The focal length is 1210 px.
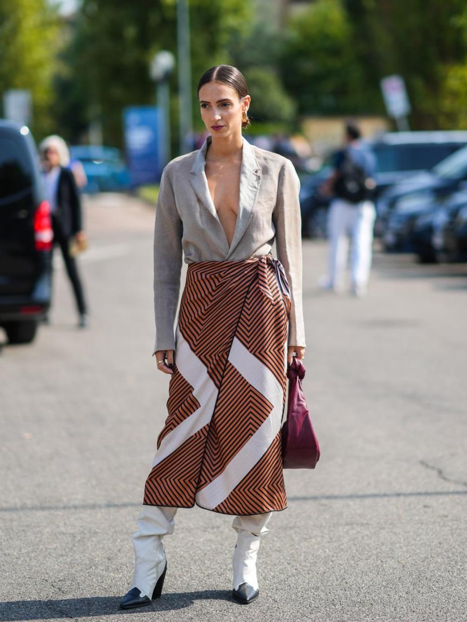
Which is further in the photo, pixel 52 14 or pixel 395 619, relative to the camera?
pixel 52 14

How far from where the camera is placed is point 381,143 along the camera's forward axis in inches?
975

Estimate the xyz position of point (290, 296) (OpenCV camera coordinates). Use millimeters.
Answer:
(204, -51, 4332)

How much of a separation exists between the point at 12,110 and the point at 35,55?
30230mm

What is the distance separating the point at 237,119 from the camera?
4.26 meters

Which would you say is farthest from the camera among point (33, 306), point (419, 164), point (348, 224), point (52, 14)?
point (52, 14)

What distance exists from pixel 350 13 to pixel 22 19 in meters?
19.8

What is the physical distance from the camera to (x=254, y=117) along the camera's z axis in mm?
4682

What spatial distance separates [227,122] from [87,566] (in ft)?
6.02

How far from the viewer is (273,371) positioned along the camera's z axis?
4.23 m

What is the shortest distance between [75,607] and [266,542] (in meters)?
1.11

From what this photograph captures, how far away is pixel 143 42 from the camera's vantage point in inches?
2044

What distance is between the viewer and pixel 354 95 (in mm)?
56681

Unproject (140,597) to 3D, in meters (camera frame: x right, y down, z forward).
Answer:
(-0.33, 1.01, 4.26)

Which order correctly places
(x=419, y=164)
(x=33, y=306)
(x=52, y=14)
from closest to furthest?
(x=33, y=306), (x=419, y=164), (x=52, y=14)

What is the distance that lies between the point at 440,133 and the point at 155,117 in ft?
38.3

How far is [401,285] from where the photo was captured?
15953 mm

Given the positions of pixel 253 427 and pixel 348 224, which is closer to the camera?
pixel 253 427

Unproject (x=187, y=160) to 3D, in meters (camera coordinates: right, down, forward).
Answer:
(-0.17, -0.54, 4.33)

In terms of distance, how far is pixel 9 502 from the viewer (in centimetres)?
577

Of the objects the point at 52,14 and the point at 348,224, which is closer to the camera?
the point at 348,224

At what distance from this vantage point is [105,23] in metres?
50.8

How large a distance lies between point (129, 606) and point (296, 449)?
80 cm
